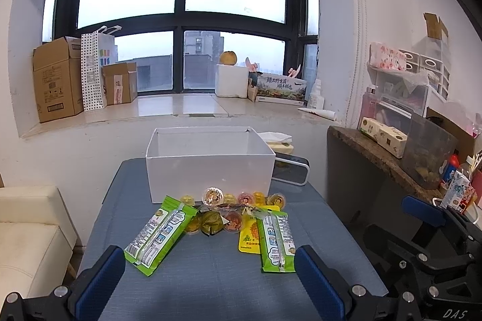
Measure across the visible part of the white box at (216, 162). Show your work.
Real size ~ 28.1 cm
Endpoints: (146, 166), (274, 160)
Size in pixels = sqrt((274 - 146)**2 + (166 - 160)**2) = 128 px
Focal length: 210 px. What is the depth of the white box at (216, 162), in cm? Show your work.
Distance from the camera = focal length * real size / size in pixels = 210 * 28.1 / 128 = 46.1 cm
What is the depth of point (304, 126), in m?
0.76
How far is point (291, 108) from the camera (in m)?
0.91
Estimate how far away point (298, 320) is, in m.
0.24
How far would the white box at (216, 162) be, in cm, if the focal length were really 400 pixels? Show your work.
Distance from the camera = focal length * real size / size in pixels = 400 * 28.1 / 128 = 87.8 cm
